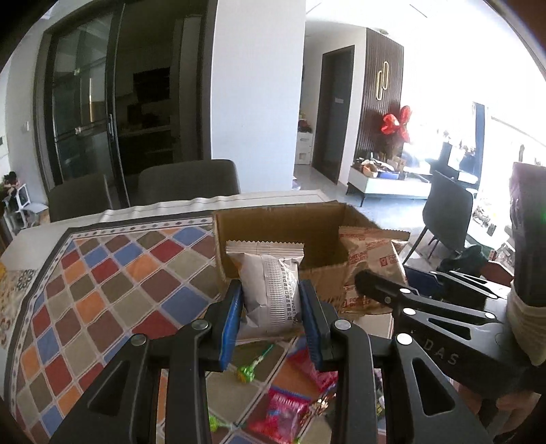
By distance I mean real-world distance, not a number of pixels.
pixel <232, 236> → pixel <386, 367> length: 294 millimeters
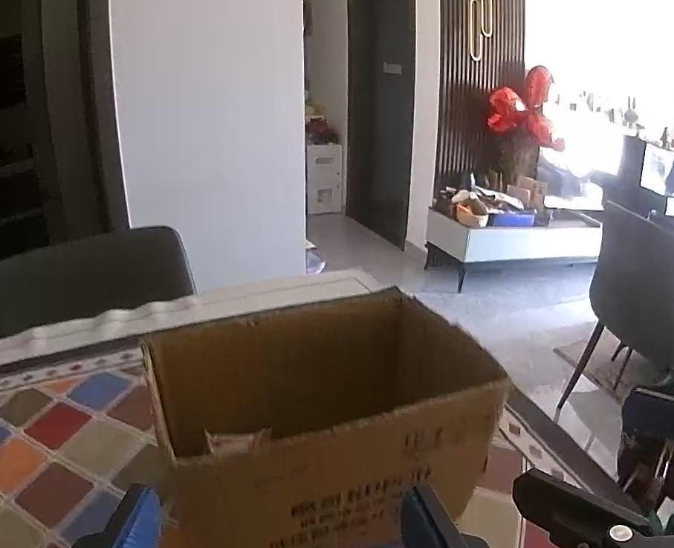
pixel <190, 56> → pixel <290, 328> length: 1203 millimeters
